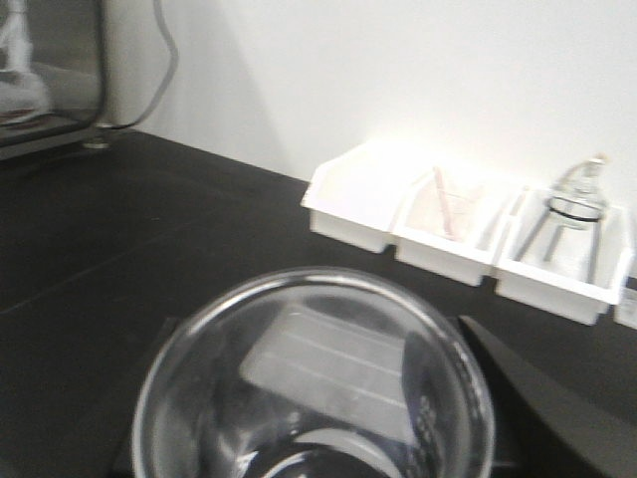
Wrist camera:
<question>Depth ordering question: the spot at column 126, row 74 in front of the spot at column 318, row 198 relative to the camera?</question>
<answer>No</answer>
<question>I'd like the distance from the camera to the silver tray at column 328, row 363. No need to be exact. Answer in a sentence.</question>
<answer>By my estimate, the silver tray at column 328, row 363 is 0.11 metres from the camera.</answer>
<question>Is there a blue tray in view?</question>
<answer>No</answer>
<question>Give me the range from the camera to the spot at column 624, row 158. No need to be exact. Answer in a sentence.</question>
<answer>In this image, the depth of the spot at column 624, row 158 is roughly 0.78 metres.</answer>
